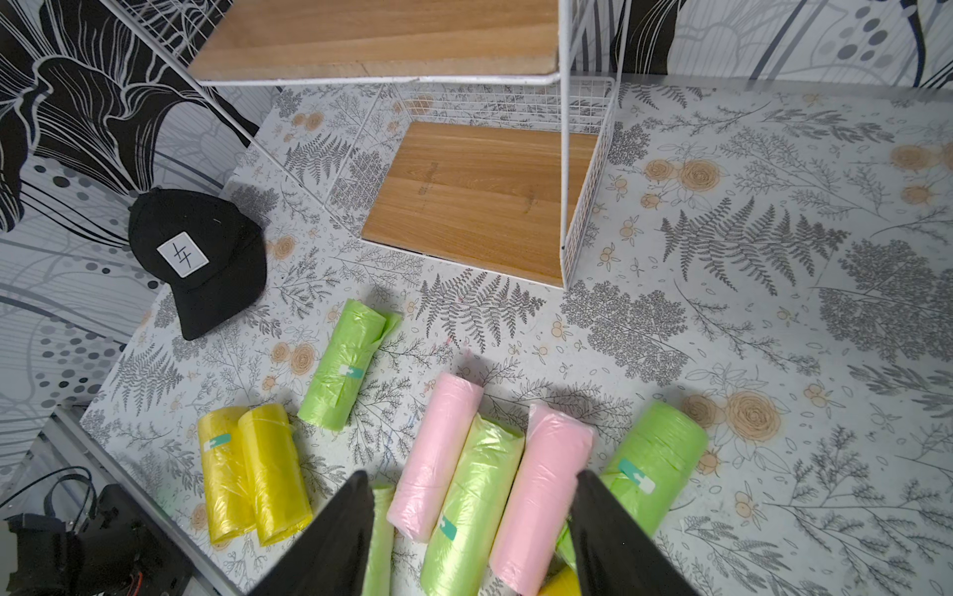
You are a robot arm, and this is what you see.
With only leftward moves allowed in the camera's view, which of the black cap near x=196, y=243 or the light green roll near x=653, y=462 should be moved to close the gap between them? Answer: The light green roll.
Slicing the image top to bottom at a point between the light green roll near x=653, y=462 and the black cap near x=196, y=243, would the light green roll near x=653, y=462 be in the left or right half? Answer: Right.
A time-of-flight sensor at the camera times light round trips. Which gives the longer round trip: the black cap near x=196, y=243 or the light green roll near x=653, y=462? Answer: The black cap.
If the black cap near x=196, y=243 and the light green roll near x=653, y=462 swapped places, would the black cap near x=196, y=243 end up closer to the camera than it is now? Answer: Yes.
